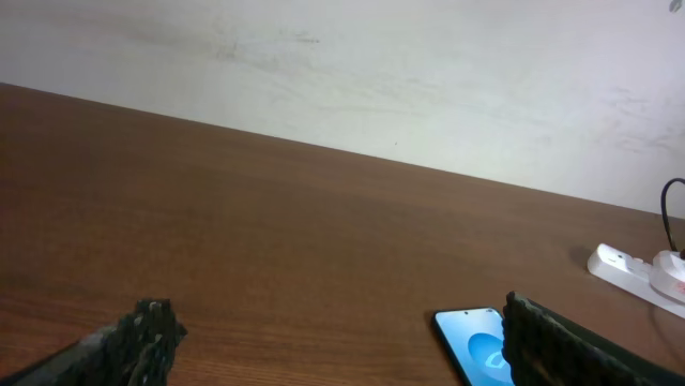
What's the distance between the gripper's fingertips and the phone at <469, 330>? ~10.5 inches
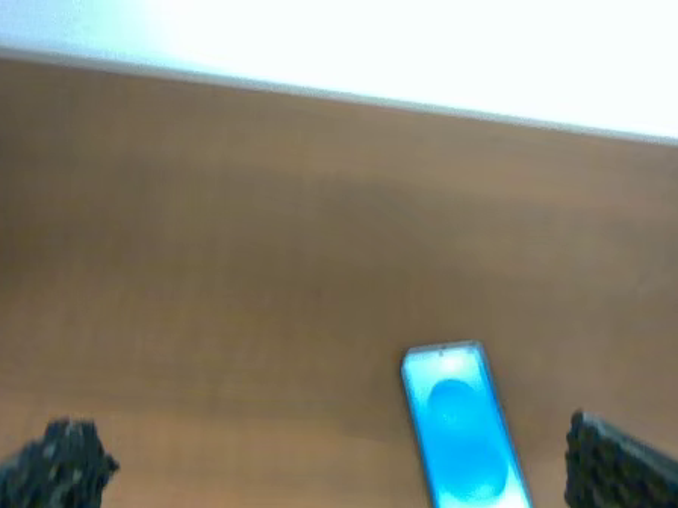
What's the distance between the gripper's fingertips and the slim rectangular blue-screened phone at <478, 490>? ~13.2 inches
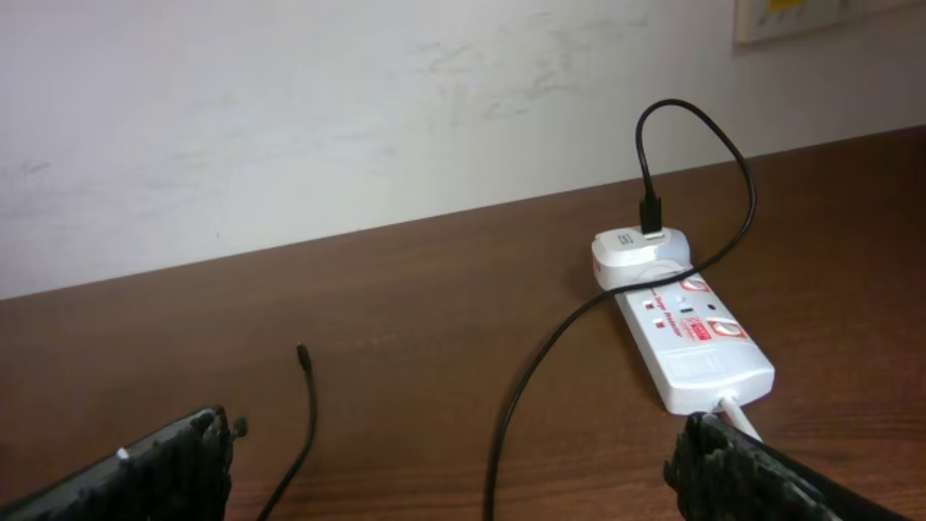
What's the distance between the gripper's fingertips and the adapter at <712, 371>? ~9.6 inches
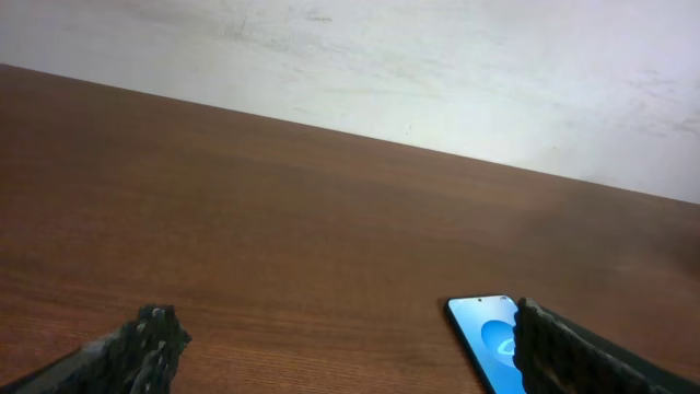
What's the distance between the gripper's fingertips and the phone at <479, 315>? ~10.5 inches
